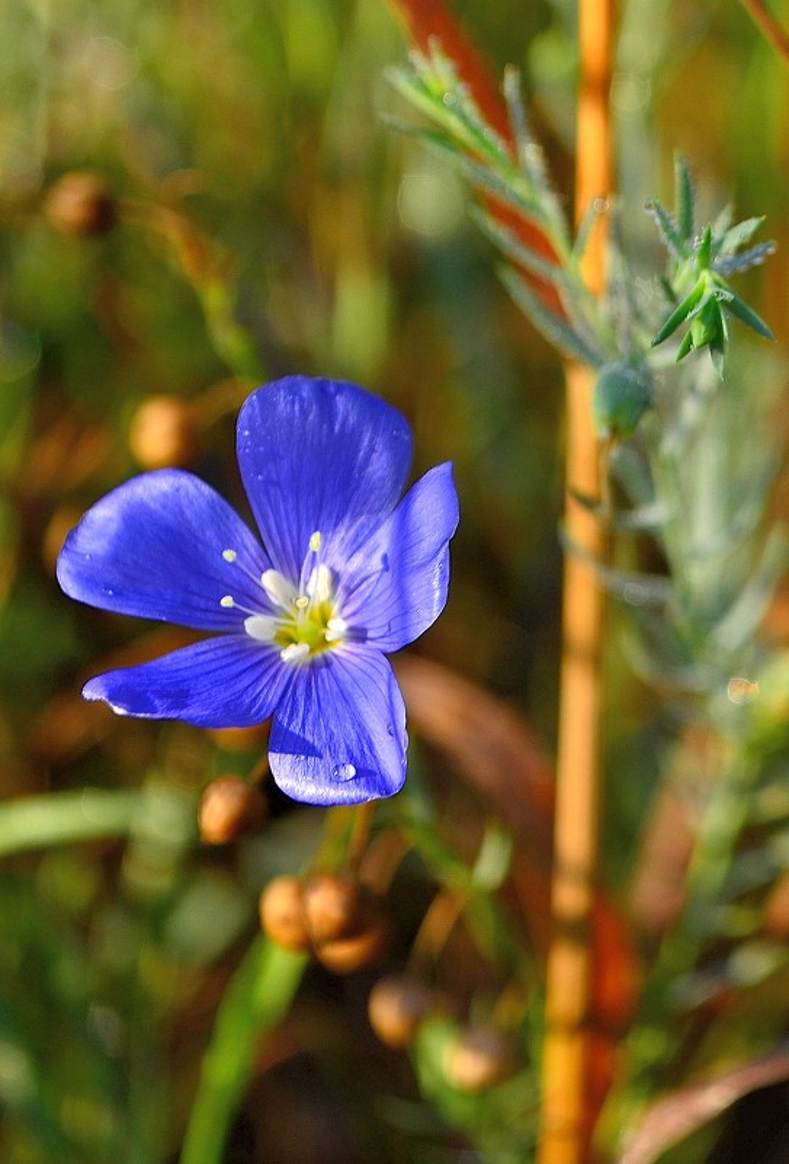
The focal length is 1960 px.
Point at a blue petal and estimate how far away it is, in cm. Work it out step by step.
Pixel: (164, 554)
Opposite edges: (66, 539), (266, 568)
Apparent size = √((266 - 66)² + (568 - 539)²) = 202 px
Real size ≈ 1.4 cm
Depth = focal length · real size / apparent size = 1960 · 1.4 / 202 = 13.6 cm
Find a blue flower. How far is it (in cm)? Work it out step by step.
Pixel: (282, 586)
Opposite edges: (276, 781), (305, 380)
Apparent size = √((305 - 276)² + (781 - 380)²) = 402 px
Real size ≈ 2.8 cm
Depth = focal length · real size / apparent size = 1960 · 2.8 / 402 = 13.7 cm
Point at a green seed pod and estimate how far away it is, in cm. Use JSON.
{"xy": [621, 398], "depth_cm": 11.9}
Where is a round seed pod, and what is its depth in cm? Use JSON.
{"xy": [398, 1009], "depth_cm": 14.3}
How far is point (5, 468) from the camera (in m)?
0.191
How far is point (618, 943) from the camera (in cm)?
15.1
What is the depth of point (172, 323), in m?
0.204
